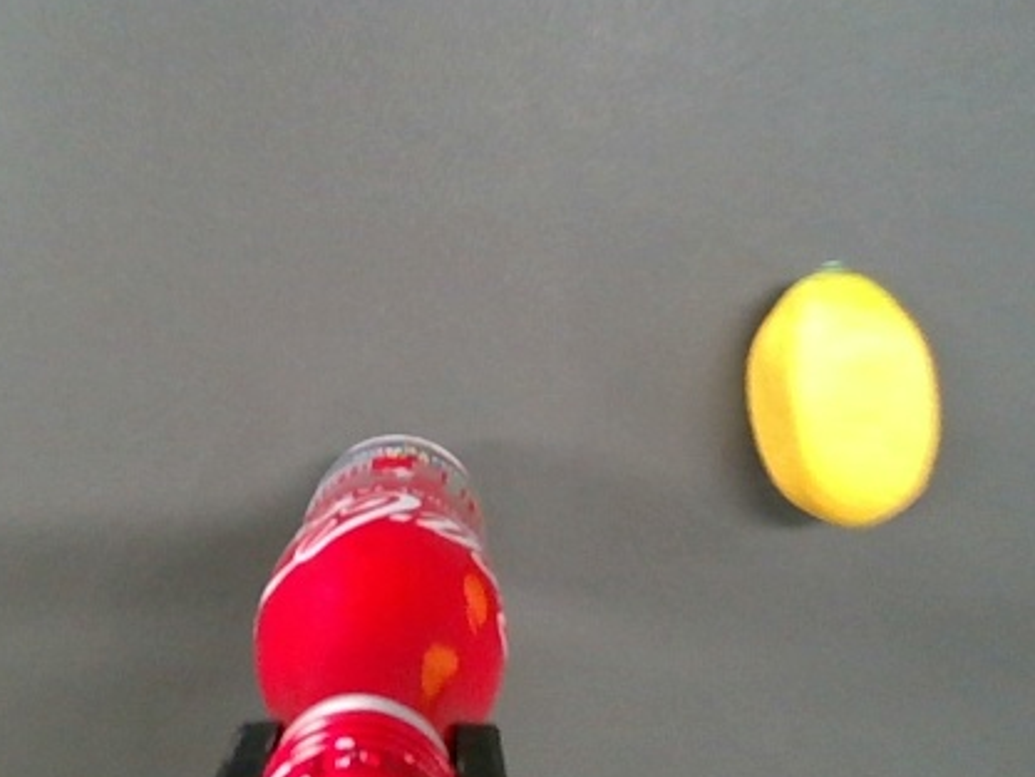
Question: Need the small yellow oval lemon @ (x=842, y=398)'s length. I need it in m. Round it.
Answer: 0.09 m

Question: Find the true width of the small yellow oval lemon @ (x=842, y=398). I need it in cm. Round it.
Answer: 6 cm

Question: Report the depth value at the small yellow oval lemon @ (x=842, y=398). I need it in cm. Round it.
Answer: 31 cm

